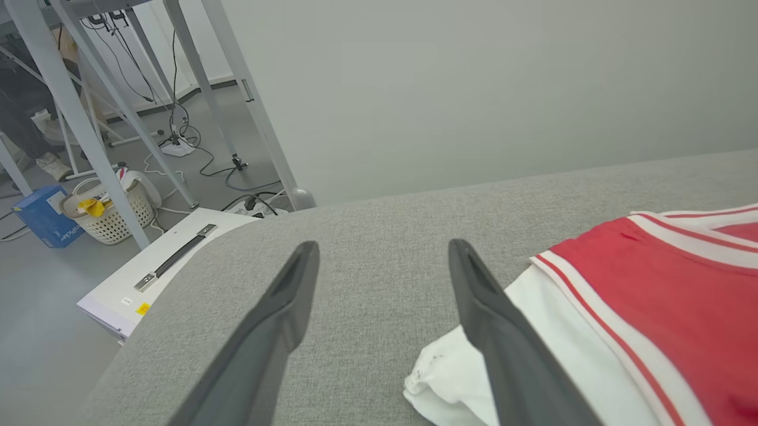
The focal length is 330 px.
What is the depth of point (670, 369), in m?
0.148
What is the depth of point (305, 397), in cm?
17.8
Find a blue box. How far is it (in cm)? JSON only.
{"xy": [46, 217], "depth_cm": 99.7}
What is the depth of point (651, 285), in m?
0.184
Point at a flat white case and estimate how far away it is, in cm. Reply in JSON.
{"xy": [165, 266], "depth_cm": 60.7}
